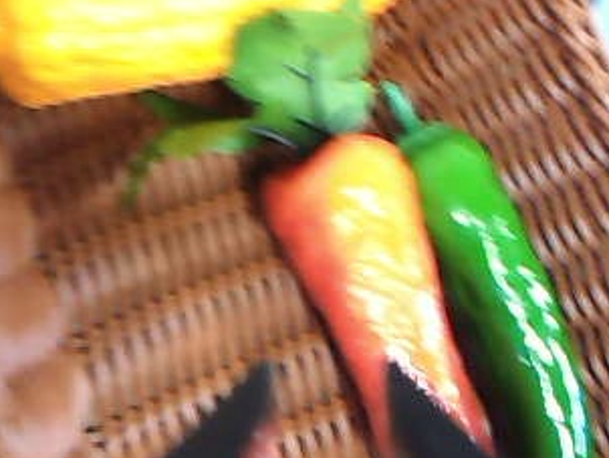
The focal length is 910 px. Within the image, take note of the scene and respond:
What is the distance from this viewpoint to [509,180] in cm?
28.2

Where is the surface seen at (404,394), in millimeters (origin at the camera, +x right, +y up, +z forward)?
(12, -20, 114)

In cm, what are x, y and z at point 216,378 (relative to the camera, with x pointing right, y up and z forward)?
(-2.4, -4.1, 25.5)

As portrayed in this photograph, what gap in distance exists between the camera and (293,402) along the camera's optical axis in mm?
262

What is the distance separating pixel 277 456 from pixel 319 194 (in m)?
0.075

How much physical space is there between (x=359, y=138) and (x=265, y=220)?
0.042 meters

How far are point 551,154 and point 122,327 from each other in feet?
0.440

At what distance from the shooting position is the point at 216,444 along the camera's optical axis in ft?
0.330

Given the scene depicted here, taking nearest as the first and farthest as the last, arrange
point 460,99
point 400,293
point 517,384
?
point 400,293, point 517,384, point 460,99

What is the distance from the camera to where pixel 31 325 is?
21.4 cm

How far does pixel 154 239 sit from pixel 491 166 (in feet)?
0.322

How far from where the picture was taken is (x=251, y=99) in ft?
0.796

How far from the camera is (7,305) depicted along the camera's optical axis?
0.665 ft

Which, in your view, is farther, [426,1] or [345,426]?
[426,1]

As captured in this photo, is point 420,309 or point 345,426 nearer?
point 420,309

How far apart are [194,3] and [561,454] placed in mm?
159

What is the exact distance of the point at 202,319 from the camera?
257mm

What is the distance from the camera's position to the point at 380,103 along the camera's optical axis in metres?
0.264

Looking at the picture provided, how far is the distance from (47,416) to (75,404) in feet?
0.079

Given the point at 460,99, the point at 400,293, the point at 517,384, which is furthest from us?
the point at 460,99

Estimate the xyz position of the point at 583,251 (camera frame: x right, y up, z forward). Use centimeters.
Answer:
(8.3, -0.7, 27.2)

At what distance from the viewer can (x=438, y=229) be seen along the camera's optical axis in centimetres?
25.7
